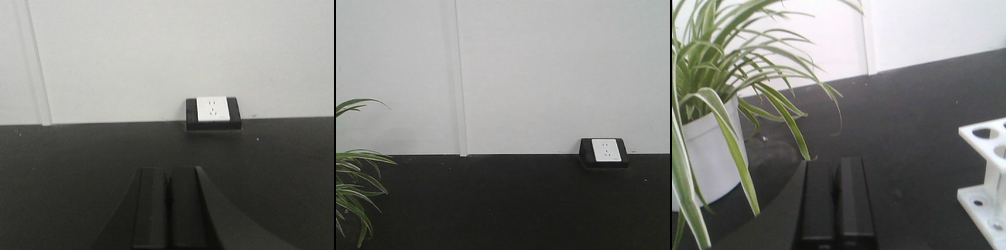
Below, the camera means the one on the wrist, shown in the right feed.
* **the spot at (691, 186) depth from viewpoint:** 210 millimeters
* **camera depth of the white test-tube rack @ (988, 177):** 297 millimeters
* **distance from the white test-tube rack @ (988, 177) to the white pot @ (708, 146):** 341 millimeters
* **the spot at (974, 198) or the spot at (683, 191) farther away:** the spot at (974, 198)
* **est. distance the black tabletop @ (917, 119) to the spot at (971, 167):** 151 millimeters
